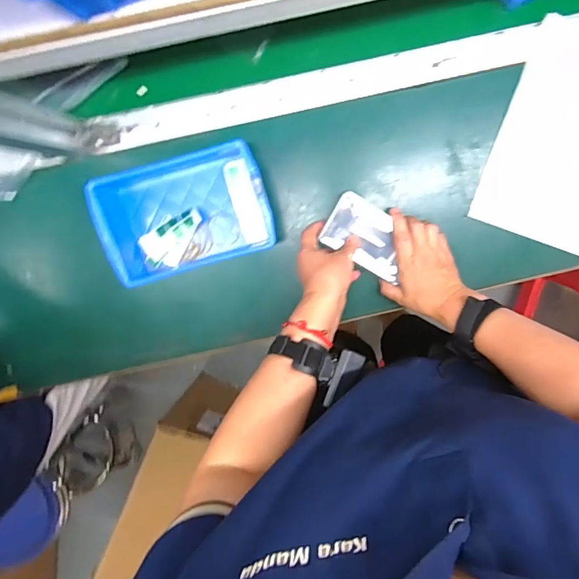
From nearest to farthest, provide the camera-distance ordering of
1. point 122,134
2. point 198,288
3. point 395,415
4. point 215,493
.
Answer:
point 395,415 → point 215,493 → point 122,134 → point 198,288

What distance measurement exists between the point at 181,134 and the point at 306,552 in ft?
1.747

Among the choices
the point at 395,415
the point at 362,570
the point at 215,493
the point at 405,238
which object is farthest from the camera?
the point at 405,238

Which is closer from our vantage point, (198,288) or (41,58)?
(41,58)

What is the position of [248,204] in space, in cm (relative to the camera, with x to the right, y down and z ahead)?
(-4.8, -11.7, 60.0)

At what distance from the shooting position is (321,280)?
48.6cm

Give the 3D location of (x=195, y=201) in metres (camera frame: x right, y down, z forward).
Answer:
(-0.118, -0.121, 0.607)

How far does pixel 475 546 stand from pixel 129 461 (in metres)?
1.466

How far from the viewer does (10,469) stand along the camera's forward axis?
0.710m

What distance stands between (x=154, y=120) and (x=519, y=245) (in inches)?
20.87

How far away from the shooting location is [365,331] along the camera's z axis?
4.366 feet

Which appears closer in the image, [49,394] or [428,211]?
[428,211]

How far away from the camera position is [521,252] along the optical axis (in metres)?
0.572

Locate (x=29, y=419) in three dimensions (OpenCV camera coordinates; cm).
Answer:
(-38.3, 19.7, 73.1)

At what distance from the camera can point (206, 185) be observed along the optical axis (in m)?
0.597

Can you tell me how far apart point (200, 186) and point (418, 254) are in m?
0.306

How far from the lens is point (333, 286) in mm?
486

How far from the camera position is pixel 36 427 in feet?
2.458

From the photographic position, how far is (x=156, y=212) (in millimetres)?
618

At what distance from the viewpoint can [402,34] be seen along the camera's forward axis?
0.605 metres

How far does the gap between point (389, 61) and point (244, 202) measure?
27.1 cm

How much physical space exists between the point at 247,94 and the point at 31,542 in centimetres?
110.8
